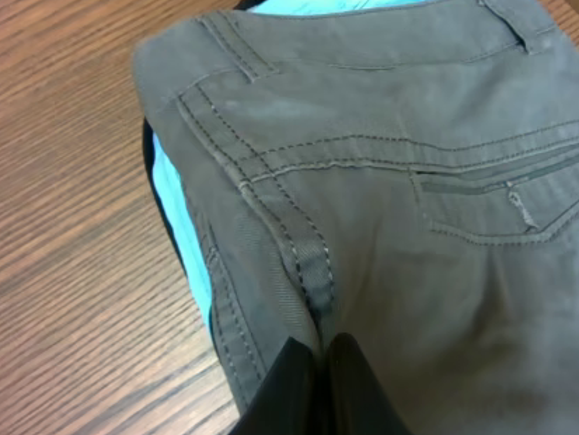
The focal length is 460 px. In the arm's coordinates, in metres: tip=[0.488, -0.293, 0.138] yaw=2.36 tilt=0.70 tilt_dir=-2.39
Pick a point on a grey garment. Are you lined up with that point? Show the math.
Grey garment: pixel (443, 208)
Spot straight below the gripper: (310, 334)
Gap right in the image: about 0.062 m
Gap up in the image: about 0.059 m
Image right, in the arm's axes = (cos(yaw), sin(yaw)) = (cos(2.36), sin(2.36)) = (-0.710, 0.704)
Image up, in the arm's axes = (-sin(yaw), cos(yaw)) = (-0.704, -0.710)
Move = gap right * image right + gap up * image up = 0.062 * (-0.710, 0.704) + 0.059 * (-0.704, -0.710) = (-0.086, 0.002) m
New position = tip + move = (0.488, -0.293) + (-0.086, 0.002) = (0.402, -0.291) m
Distance to move = sqrt((-0.086)^2 + 0.002^2) = 0.086 m
Lined up (within 0.02 m)? 0.086 >= 0.02, so no
